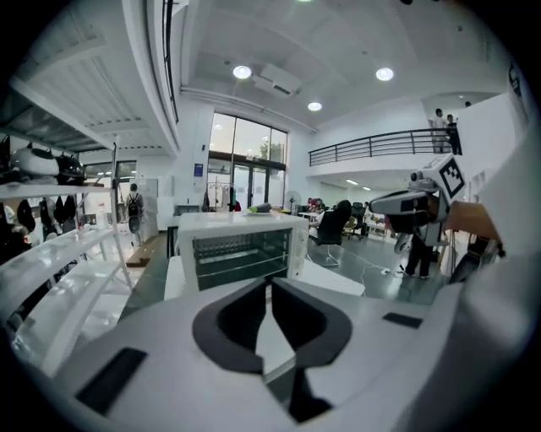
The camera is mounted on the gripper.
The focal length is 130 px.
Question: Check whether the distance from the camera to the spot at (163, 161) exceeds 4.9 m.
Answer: no

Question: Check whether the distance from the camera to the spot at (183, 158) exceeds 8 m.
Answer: no

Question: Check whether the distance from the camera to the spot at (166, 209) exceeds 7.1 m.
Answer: no

